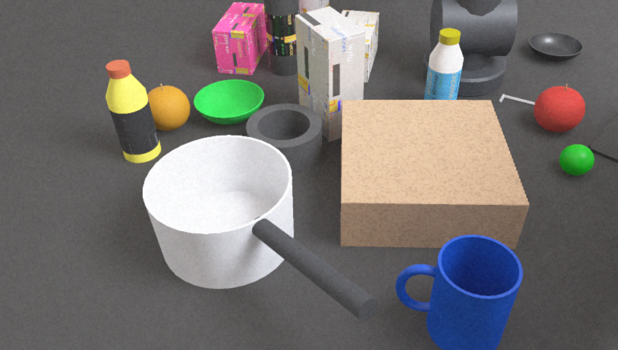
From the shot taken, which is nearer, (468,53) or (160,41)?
(468,53)

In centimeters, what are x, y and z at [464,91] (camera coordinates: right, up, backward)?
(25.9, 13.9, -89.6)

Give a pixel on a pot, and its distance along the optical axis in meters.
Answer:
[232,199], 0.727 meters

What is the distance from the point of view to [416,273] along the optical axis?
525 mm

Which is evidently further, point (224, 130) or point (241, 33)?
point (241, 33)

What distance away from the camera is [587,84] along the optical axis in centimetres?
92.4

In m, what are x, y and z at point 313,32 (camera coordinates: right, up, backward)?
(0.006, 0.197, -0.747)

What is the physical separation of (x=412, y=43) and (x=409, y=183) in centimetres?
50.8

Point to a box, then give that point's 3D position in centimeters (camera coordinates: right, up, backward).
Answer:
(426, 174), at (14.1, 0.0, -64.6)

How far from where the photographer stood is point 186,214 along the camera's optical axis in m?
0.71

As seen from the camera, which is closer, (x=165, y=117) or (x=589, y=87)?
(x=165, y=117)

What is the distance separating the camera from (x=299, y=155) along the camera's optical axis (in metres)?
0.75

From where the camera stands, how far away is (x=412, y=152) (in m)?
0.68

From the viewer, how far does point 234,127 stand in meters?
0.86

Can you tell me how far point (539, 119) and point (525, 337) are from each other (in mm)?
376

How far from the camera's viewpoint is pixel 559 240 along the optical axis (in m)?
0.66

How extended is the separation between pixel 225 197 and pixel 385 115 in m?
0.25

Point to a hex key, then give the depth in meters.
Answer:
(515, 99), 0.891 meters

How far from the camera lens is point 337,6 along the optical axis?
3.944 feet

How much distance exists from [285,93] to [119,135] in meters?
0.29

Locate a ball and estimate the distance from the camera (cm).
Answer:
[576, 160], 72.1 cm
